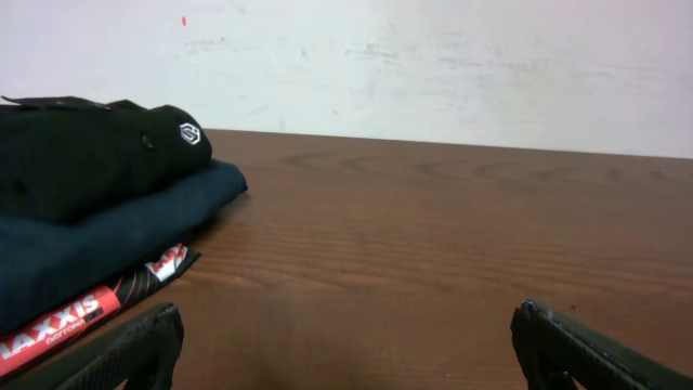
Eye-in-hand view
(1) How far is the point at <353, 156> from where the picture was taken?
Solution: approximately 55.6 centimeters
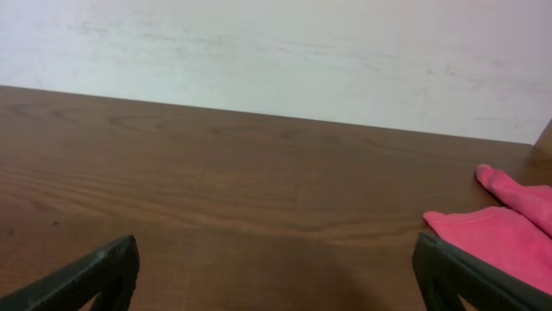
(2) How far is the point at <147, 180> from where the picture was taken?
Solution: approximately 38.7 centimeters
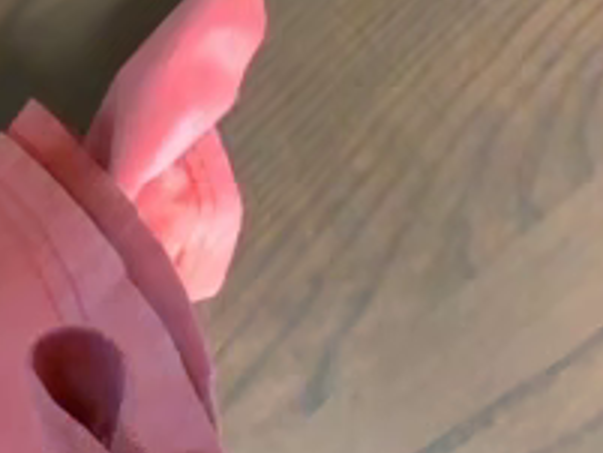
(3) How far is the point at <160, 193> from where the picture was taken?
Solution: approximately 33.9 centimeters
